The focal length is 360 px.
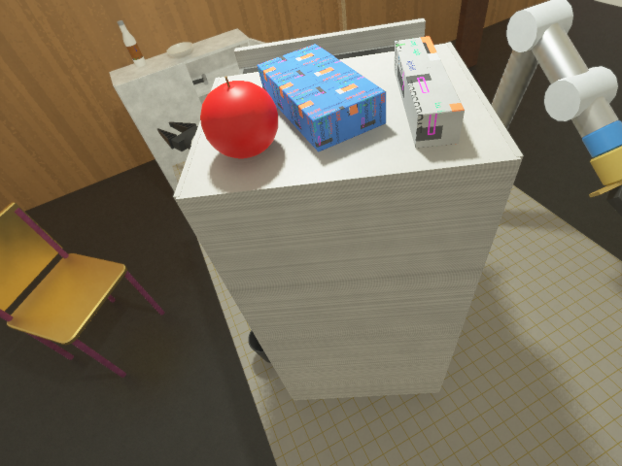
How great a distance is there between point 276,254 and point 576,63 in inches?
24.12

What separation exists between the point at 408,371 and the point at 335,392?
19.1 centimetres

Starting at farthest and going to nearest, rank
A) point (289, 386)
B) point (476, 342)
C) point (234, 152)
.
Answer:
point (476, 342), point (289, 386), point (234, 152)

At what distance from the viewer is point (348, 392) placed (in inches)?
32.89

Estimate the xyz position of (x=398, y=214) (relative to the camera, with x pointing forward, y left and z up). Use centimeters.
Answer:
(39.5, -9.5, 2.1)

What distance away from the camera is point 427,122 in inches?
13.81

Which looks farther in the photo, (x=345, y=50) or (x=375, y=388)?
(x=375, y=388)

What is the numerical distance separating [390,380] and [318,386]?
0.157 meters

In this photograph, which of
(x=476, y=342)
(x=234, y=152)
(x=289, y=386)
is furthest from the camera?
(x=476, y=342)

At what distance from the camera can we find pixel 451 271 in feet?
1.564

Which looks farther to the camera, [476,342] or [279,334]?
[476,342]

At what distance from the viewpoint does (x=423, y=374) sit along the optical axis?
75.2 centimetres

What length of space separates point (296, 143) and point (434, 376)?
0.598 metres

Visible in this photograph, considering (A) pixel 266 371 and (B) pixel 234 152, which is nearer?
(B) pixel 234 152

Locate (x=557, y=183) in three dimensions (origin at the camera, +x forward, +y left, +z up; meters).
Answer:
(2.400, -1.621, 0.329)

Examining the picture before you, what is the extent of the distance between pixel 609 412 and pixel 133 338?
213.2cm

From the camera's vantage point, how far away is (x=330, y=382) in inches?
30.81

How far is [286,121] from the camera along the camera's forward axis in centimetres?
44.4

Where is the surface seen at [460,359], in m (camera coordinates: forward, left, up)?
(0.880, -0.360, -0.306)

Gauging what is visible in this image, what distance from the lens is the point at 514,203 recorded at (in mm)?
1175

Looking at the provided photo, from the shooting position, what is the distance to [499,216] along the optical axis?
0.400 metres

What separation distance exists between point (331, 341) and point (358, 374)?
0.167 metres

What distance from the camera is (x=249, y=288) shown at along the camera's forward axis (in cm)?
50.5
